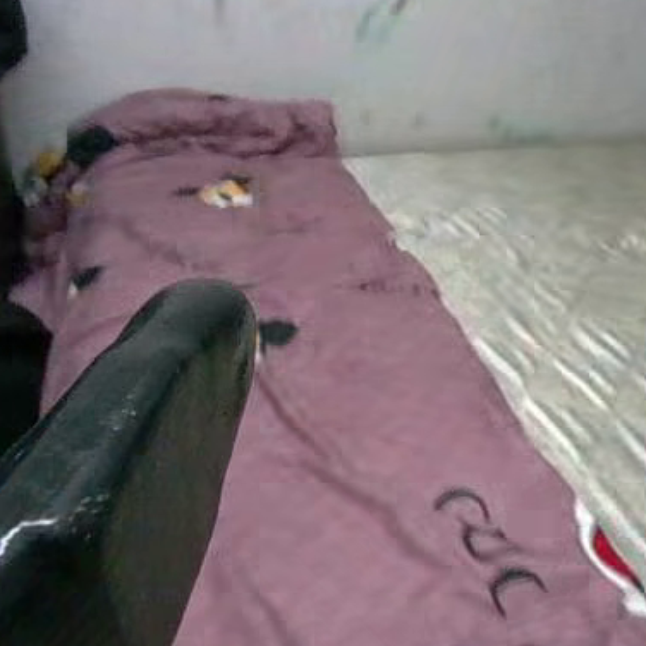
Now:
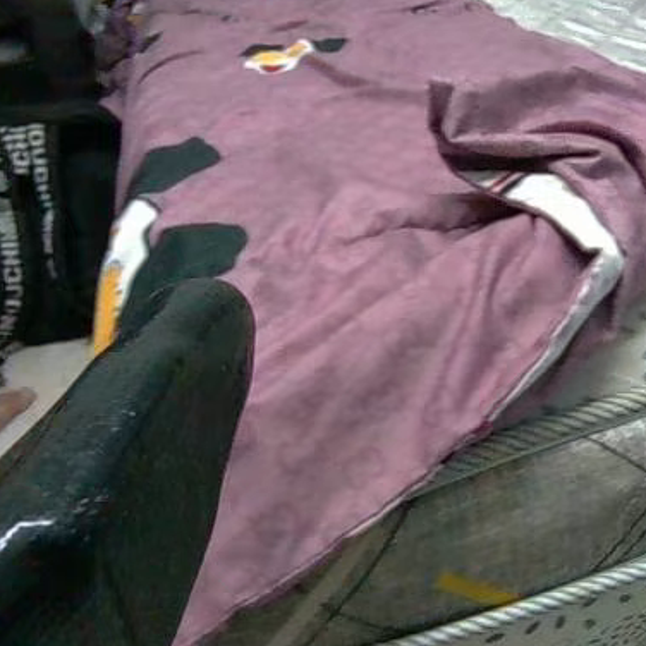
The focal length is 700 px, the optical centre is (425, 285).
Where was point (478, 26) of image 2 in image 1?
[425, 338]
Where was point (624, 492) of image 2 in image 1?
out of view
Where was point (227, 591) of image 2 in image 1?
out of view
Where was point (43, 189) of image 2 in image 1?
out of view
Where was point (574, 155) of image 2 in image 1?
out of view
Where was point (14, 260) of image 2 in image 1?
out of view
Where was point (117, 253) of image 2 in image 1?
out of view
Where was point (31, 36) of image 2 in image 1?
out of view
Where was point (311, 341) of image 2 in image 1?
out of view
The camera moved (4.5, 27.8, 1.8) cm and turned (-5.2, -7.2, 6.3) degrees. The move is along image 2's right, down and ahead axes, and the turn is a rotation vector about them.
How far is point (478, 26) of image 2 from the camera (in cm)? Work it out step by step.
In image 1: (425, 338)
Lens distortion: small
Corrected for the turn = (425, 338) rotated by (5.2, 7.2, -6.3) degrees = (516, 269)
Shift in y = 269 - 26 = 243 px
Pixels from centre = 269 - 285 = -16 px
Depth = (focal length × move down - pixels from centre × move ahead) / shift = (700 × 27.8 - (-16) × 1.8) / 243 = (19460 - (-28.8)) / 243 = 19488.8 / 243 = 80.2 cm
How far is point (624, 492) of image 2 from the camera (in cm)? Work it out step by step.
In image 1: out of view, so can't triangulate
Depth by eye ≈ 29.7 cm
